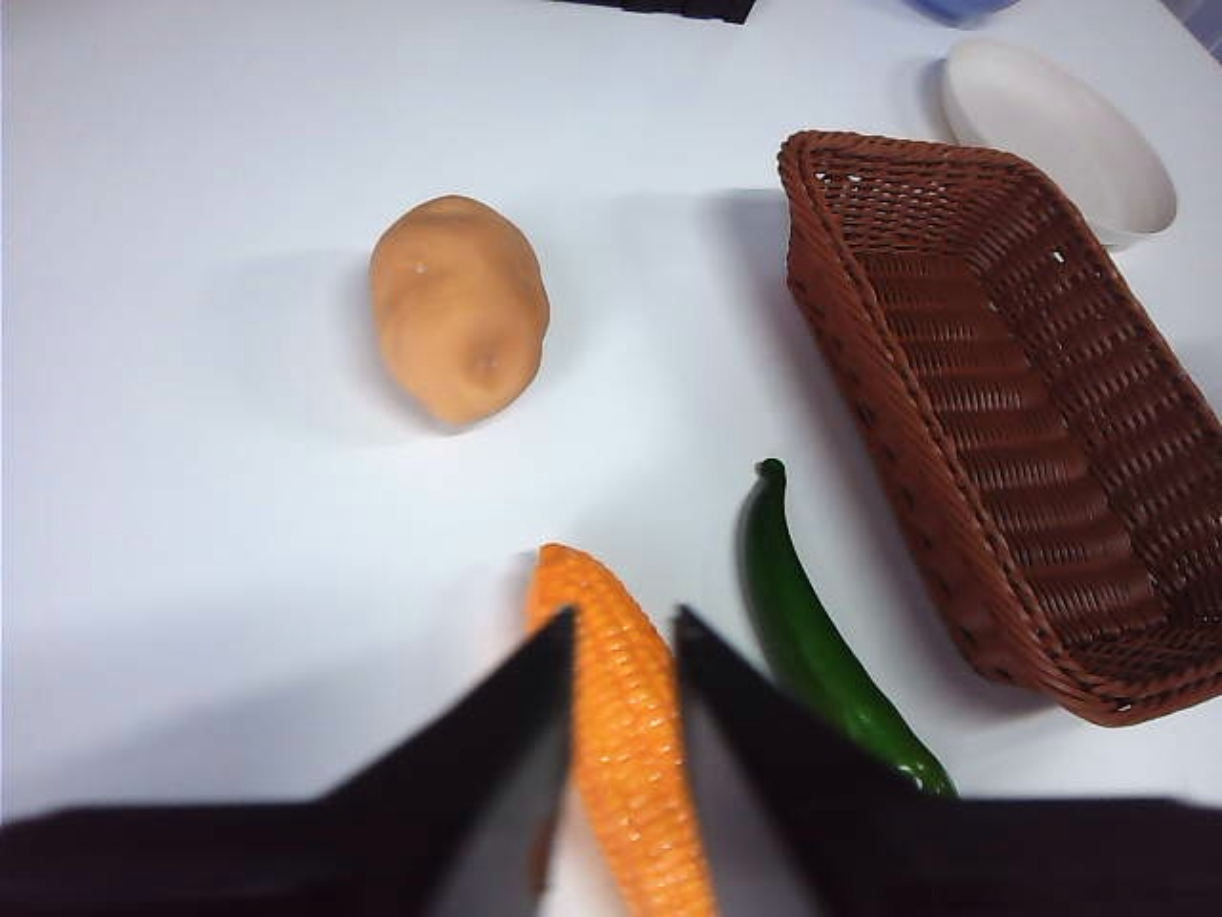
Input: Check whether the potato at column 459, row 308 measures more than 1 inch from side to side.
(A) Yes
(B) No
Output: (A) Yes
Input: From the camera, how far is the corn at column 623, row 746?
(A) 13.6 inches
(B) 9.7 inches
Output: (B) 9.7 inches
Input: Estimate the distance that separates the potato at column 459, row 308 and the corn at column 623, row 746.
(A) 3.1 inches
(B) 6.1 inches
(C) 22.8 inches
(D) 11.8 inches
Output: (B) 6.1 inches
